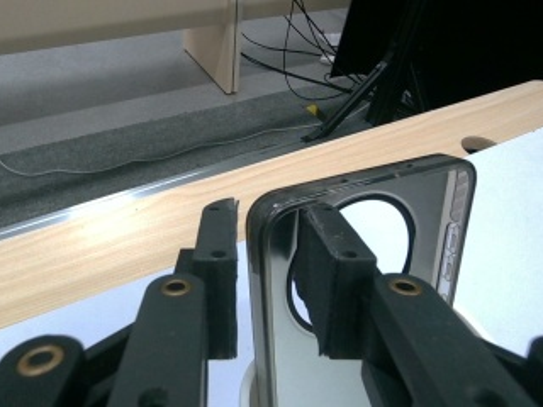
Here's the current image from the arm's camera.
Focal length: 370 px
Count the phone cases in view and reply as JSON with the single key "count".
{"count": 1}
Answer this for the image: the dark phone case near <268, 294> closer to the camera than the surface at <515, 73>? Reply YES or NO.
YES
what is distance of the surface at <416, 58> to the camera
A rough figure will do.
Approx. 136cm
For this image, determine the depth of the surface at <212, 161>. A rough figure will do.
Approx. 140cm
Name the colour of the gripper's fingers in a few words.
Black or very dark grey
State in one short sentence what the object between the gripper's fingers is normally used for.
It is normally used to protect a phone from scratches and knocks.
